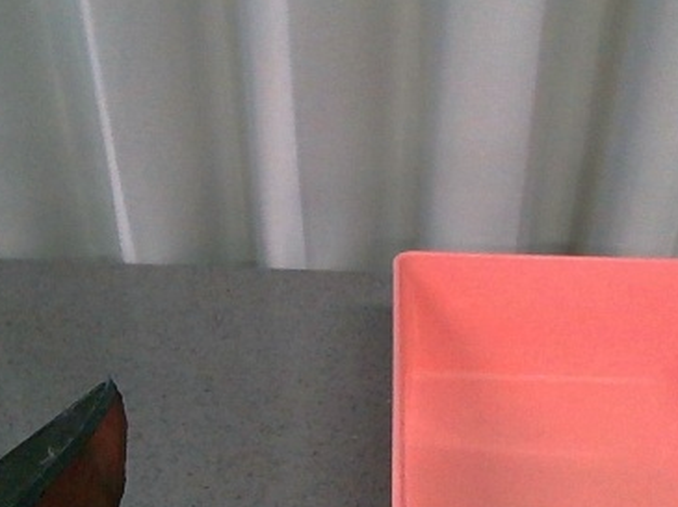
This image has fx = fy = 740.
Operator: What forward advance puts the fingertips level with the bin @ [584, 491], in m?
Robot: 0.246 metres from the fingertips.
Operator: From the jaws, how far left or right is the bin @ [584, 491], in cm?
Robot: Roughly 13.1 centimetres right for the bin @ [584, 491].
